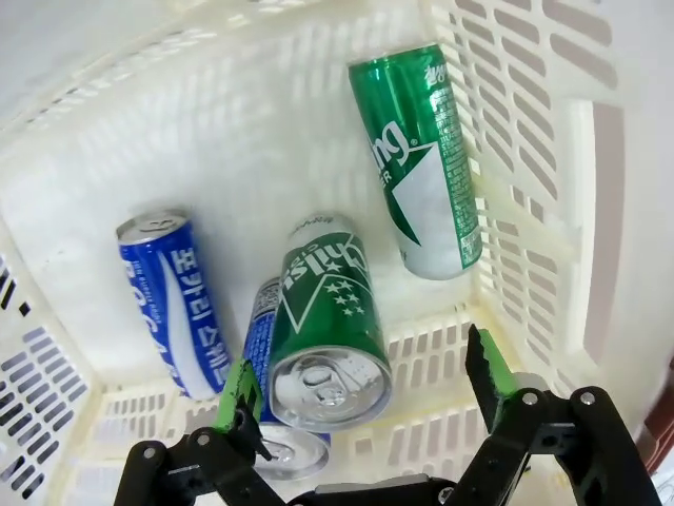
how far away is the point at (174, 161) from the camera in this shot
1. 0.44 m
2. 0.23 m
2
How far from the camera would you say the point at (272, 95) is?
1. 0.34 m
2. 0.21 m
2
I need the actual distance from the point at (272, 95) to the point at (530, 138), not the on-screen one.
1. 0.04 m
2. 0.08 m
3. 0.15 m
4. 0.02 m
3
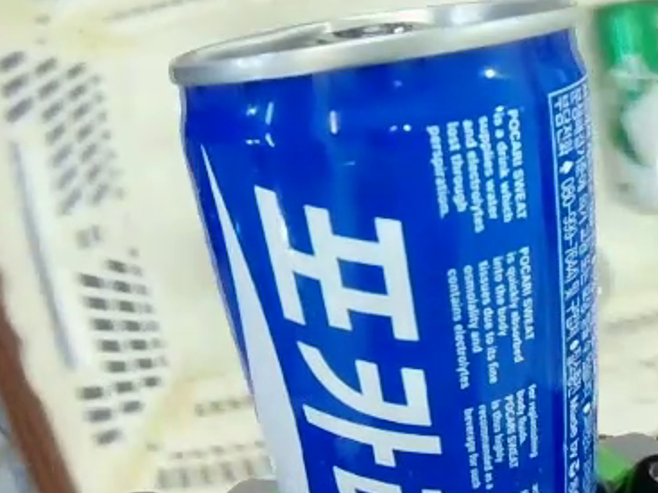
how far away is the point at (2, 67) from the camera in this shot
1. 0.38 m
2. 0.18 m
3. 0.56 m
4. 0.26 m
4
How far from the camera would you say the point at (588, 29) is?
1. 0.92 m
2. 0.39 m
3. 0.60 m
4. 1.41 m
2
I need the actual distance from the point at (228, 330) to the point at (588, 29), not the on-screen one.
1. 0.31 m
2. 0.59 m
1
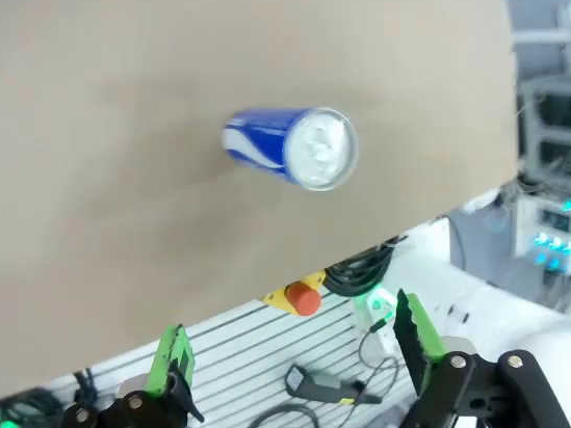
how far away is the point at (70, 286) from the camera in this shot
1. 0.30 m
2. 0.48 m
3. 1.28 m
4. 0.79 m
1
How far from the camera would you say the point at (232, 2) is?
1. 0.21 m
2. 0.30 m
2
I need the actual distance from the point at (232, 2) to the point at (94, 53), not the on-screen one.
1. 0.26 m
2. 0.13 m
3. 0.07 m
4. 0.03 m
2
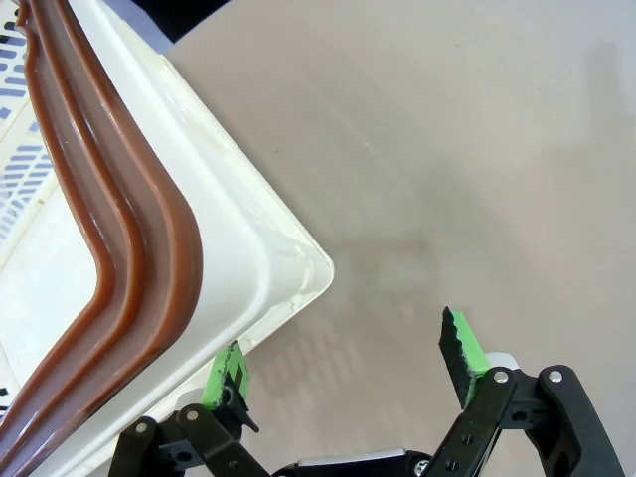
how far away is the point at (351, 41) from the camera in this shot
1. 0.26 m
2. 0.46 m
1
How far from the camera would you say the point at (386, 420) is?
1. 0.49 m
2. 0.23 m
2
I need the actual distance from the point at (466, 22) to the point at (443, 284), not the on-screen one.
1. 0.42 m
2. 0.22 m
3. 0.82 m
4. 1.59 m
2
